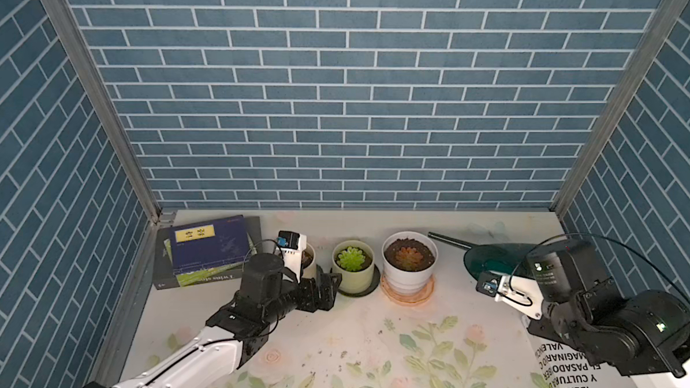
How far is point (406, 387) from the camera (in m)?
0.907
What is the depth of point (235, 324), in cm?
63.2
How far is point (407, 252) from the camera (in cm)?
99.7
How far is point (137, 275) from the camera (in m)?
1.140
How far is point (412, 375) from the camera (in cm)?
92.7
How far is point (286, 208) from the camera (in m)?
1.276
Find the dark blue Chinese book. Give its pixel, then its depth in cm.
(198, 246), 105.0 cm
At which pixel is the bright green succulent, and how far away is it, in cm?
(351, 258), 100.7 cm
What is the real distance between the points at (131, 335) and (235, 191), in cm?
47.1
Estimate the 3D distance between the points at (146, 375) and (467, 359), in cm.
68.8
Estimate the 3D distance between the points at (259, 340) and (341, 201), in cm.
68.5
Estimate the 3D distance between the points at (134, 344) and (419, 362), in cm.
64.6
